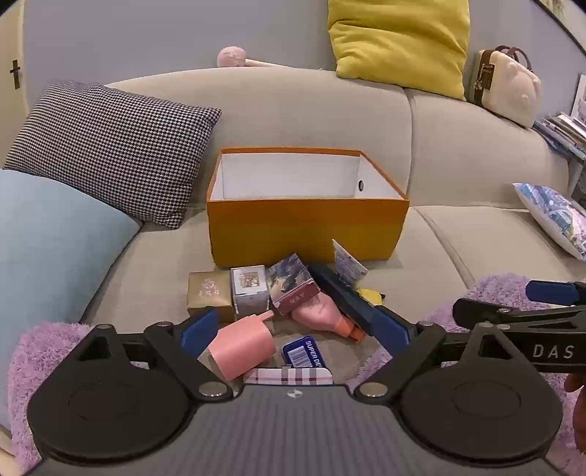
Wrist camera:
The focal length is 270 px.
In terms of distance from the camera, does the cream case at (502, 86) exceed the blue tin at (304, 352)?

Yes.

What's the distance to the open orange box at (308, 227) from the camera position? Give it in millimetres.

Approx. 377 mm.

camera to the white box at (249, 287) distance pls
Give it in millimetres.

Approx. 336 mm.

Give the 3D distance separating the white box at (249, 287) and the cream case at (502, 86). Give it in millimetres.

Approx. 894 mm.

